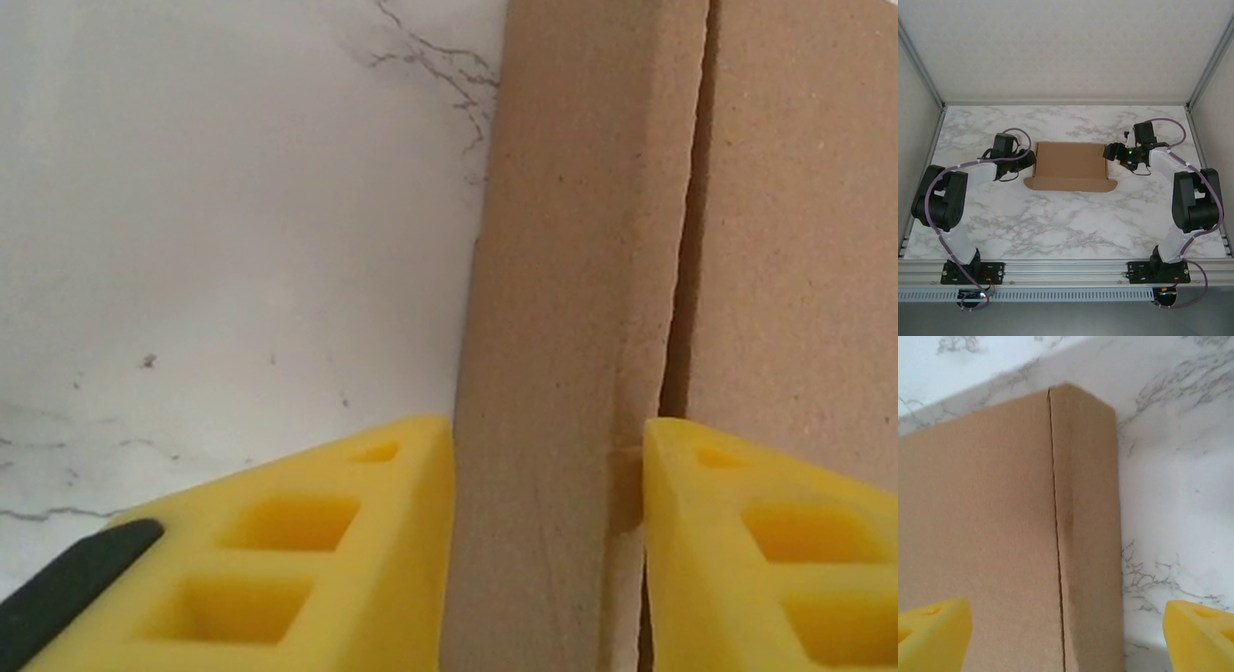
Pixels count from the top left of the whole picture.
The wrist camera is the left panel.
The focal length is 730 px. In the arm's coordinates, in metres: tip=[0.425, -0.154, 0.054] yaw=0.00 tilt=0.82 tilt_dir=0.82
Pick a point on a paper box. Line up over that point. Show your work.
Paper box: at (877, 251)
Spot straight below the gripper: (408, 403)
Offset right in the picture ≈ 0.058 m
Offset up in the picture ≈ 0.027 m
Picture right, in the arm's axes = (cos(yaw), sin(yaw)) = (cos(0.00), sin(0.00)) = (1.000, 0.000)
Picture up, in the arm's axes = (-sin(yaw), cos(yaw)) = (0.000, 1.000)
Move = offset right × picture right + offset up × picture up = 0.058 × (1.000, 0.000) + 0.027 × (0.000, 1.000) = (0.058, 0.027) m
Goal = tip + move = (0.425, -0.154) + (0.058, 0.027) = (0.483, -0.127) m
Length of the move = √(0.058² + 0.027²) = 0.064 m
Lined up before moving (within 0.02 m)? 0.064 ≥ 0.02, so no
